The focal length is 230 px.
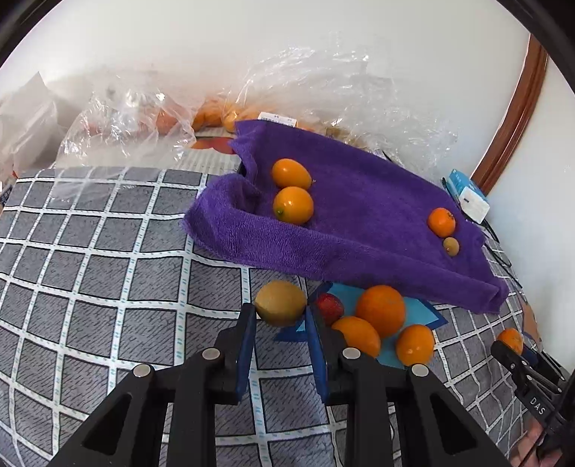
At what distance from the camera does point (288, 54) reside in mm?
280

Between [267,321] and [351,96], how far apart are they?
0.395 metres

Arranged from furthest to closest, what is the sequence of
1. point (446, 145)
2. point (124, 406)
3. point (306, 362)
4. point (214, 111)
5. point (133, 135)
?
point (446, 145)
point (214, 111)
point (133, 135)
point (306, 362)
point (124, 406)

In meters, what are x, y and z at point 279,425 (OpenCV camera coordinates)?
(-0.004, 0.102, 0.092)

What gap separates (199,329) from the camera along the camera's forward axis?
0.390 ft

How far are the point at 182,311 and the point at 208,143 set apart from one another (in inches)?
9.18

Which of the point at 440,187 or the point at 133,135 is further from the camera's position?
the point at 440,187

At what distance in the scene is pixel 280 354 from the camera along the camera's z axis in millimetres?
124

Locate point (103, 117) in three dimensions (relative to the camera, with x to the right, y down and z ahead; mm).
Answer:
(-214, -144, 180)

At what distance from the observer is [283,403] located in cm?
10.2

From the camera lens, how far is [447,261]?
237 mm

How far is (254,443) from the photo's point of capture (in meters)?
0.081

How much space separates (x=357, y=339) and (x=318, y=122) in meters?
0.336

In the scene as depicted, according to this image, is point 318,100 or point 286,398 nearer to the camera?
point 286,398

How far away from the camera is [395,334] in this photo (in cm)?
15.4

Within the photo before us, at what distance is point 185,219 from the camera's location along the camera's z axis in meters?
0.154

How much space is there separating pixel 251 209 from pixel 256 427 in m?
0.158
